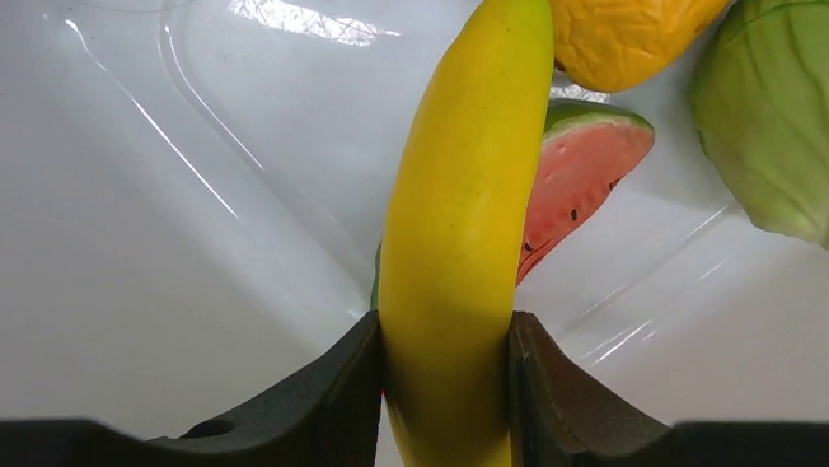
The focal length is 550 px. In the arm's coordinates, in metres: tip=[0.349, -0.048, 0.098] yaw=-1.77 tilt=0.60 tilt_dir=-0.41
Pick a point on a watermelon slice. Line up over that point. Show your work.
Watermelon slice: at (574, 180)
Going straight down, the gripper lands at: (448, 323)
Offset right in the image ≈ 0.051 m
Offset up in the image ≈ 0.030 m
Image right, in the arm's axes = (cos(yaw), sin(yaw)) = (cos(-1.77), sin(-1.77)) = (-0.198, -0.980)
Image up, in the arm's axes = (-sin(yaw), cos(yaw)) = (0.980, -0.198)
Move = offset right × image right + offset up × image up = 0.051 × (-0.198, -0.980) + 0.030 × (0.980, -0.198) = (0.019, -0.056) m
New position = tip + move = (0.349, -0.048) + (0.019, -0.056) = (0.368, -0.104) m
Length of the move = √(0.019² + (-0.056)²) = 0.059 m
Lined up to begin with (within 0.02 m)? 0.059 ≥ 0.02, so no
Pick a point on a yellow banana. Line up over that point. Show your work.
Yellow banana: at (459, 236)
Going straight down, the gripper lands at: (448, 323)
Offset right in the image ≈ -0.001 m
Offset up in the image ≈ 0.032 m
Image right, in the arm's axes = (cos(yaw), sin(yaw)) = (cos(-1.77), sin(-1.77)) = (-0.198, -0.980)
Image up, in the arm's axes = (-sin(yaw), cos(yaw)) = (0.980, -0.198)
Move = offset right × image right + offset up × image up = -0.001 × (-0.198, -0.980) + 0.032 × (0.980, -0.198) = (0.032, -0.005) m
New position = tip + move = (0.349, -0.048) + (0.032, -0.005) = (0.381, -0.053) m
Length of the move = √(0.032² + (-0.005)²) = 0.032 m
Lined up to begin with (within 0.02 m)? 0.032 ≥ 0.02, so no
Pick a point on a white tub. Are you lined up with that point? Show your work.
White tub: at (123, 199)
Going straight down, the gripper lands at: (448, 323)
Offset right in the image ≈ -0.114 m
Offset up in the image ≈ 0.021 m
Image right, in the arm's axes = (cos(yaw), sin(yaw)) = (cos(-1.77), sin(-1.77)) = (-0.198, -0.980)
Image up, in the arm's axes = (-sin(yaw), cos(yaw)) = (0.980, -0.198)
Move = offset right × image right + offset up × image up = -0.114 × (-0.198, -0.980) + 0.021 × (0.980, -0.198) = (0.043, 0.108) m
New position = tip + move = (0.349, -0.048) + (0.043, 0.108) = (0.392, 0.060) m
Length of the move = √(0.043² + 0.108²) = 0.116 m
Lined up (within 0.02 m)? 0.116 ≥ 0.02, so no
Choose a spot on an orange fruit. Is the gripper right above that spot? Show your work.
Orange fruit: at (638, 0)
Going straight down, the gripper lands at: (448, 323)
Offset right in the image ≈ 0.058 m
Offset up in the image ≈ 0.085 m
Image right, in the arm's axes = (cos(yaw), sin(yaw)) = (cos(-1.77), sin(-1.77)) = (-0.198, -0.980)
Image up, in the arm's axes = (-sin(yaw), cos(yaw)) = (0.980, -0.198)
Move = offset right × image right + offset up × image up = 0.058 × (-0.198, -0.980) + 0.085 × (0.980, -0.198) = (0.072, -0.074) m
New position = tip + move = (0.349, -0.048) + (0.072, -0.074) = (0.421, -0.122) m
Length of the move = √(0.072² + (-0.074)²) = 0.103 m
Lined up (within 0.02 m)? 0.103 ≥ 0.02, so no
